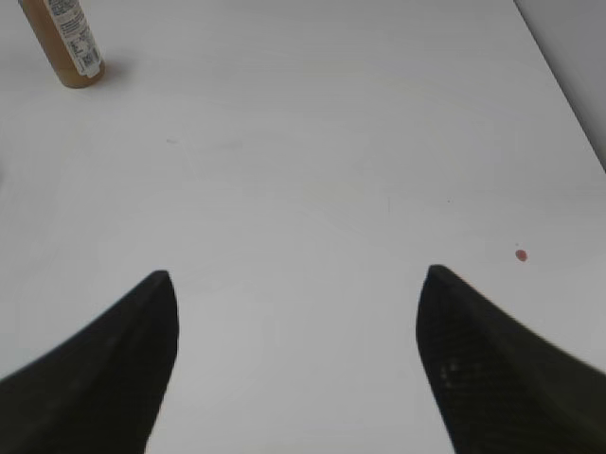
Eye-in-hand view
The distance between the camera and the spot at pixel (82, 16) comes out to 18.2 inches.
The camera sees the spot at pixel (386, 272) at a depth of 14.4 inches.
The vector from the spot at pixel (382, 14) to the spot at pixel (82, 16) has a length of 13.2 inches.
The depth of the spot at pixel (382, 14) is 22.6 inches.
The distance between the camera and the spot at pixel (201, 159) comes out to 17.3 inches.
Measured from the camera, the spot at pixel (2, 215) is 16.0 inches away.
